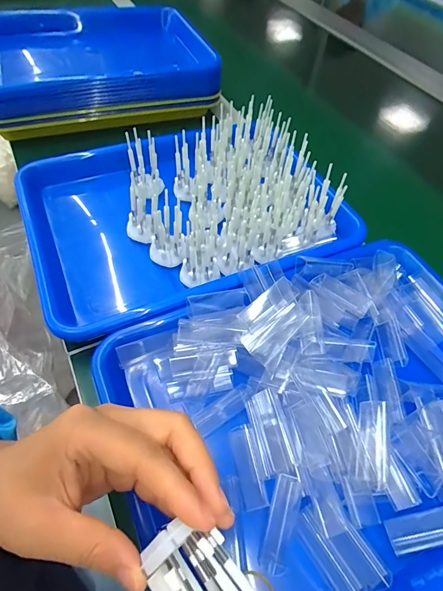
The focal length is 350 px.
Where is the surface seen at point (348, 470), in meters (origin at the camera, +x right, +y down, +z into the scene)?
(0.093, 0.128, 0.255)

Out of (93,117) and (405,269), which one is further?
(93,117)

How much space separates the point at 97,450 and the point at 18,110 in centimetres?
40.8

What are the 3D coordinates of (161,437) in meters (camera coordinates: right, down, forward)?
(-0.032, 0.076, 0.185)

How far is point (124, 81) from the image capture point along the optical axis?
1.386 ft

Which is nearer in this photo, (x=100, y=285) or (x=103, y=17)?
(x=100, y=285)

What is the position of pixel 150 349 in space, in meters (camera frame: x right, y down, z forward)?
(-0.059, 0.046, 0.291)

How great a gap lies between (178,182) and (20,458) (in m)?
0.320

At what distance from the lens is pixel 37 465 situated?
6.80 inches

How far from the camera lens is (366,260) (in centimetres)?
35.1

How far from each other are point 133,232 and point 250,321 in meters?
0.158

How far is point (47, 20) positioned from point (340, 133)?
1.745 m

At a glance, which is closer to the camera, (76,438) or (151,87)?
(76,438)

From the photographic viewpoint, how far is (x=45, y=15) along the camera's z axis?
1.471 ft

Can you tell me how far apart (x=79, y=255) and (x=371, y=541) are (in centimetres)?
34.2

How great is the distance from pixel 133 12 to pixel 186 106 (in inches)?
6.90

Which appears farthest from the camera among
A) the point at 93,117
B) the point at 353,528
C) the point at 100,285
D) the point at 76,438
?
the point at 93,117

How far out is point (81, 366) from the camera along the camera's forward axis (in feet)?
0.989

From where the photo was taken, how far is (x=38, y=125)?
1.397 ft

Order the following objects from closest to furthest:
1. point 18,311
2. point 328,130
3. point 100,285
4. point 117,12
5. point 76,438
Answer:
point 76,438 < point 100,285 < point 117,12 < point 18,311 < point 328,130

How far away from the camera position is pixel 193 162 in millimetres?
395

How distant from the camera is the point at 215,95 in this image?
1.620ft

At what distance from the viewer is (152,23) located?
572 mm
